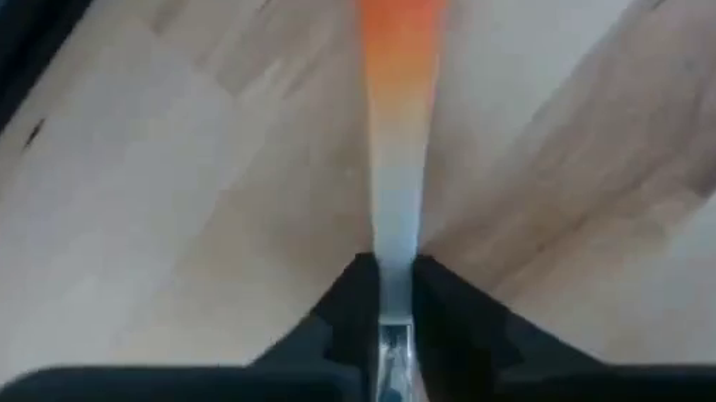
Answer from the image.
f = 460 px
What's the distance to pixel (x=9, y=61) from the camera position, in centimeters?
10.1 centimeters
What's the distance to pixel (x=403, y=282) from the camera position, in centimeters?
10.2 centimeters
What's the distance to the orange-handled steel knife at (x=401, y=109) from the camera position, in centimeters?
9.8 centimeters
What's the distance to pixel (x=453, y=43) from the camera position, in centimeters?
9.9 centimeters
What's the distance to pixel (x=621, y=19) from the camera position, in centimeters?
9.8 centimeters
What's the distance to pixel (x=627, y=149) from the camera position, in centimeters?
10.1 centimeters
